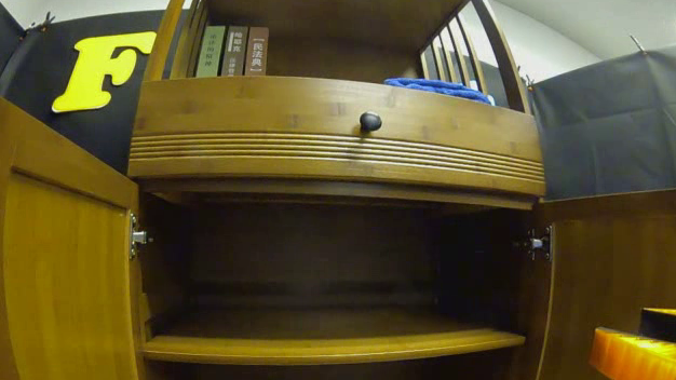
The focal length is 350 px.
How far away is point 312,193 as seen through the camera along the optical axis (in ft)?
1.356

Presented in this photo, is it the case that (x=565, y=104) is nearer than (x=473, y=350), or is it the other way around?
(x=473, y=350)

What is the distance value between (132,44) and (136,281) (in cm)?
94.1

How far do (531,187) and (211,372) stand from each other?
0.774m

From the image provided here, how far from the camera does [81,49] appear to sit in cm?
80.4

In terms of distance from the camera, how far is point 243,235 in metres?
0.712

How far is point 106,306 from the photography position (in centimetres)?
24.4

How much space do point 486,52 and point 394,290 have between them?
1179mm

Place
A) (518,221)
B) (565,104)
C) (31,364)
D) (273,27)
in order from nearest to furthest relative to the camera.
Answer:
(31,364)
(518,221)
(273,27)
(565,104)

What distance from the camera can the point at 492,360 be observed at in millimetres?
487

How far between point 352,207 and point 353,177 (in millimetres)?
374

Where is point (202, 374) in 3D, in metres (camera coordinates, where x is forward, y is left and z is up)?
(0.638, 0.308, -0.470)

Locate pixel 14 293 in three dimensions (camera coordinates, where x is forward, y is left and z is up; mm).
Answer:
(109, 162, -48)

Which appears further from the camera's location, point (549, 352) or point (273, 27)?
point (273, 27)

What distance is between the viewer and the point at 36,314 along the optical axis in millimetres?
126

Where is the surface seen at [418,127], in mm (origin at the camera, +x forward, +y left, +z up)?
(445, -106, 96)

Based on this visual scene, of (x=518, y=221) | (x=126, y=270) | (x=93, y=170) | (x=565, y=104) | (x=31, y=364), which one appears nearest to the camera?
(x=31, y=364)

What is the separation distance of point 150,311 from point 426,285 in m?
0.609

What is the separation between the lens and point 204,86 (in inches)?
16.23

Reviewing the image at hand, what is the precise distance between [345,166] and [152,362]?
0.386 m

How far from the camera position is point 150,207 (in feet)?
1.382

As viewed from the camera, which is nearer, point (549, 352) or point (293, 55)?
point (549, 352)

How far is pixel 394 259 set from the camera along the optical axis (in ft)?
2.527
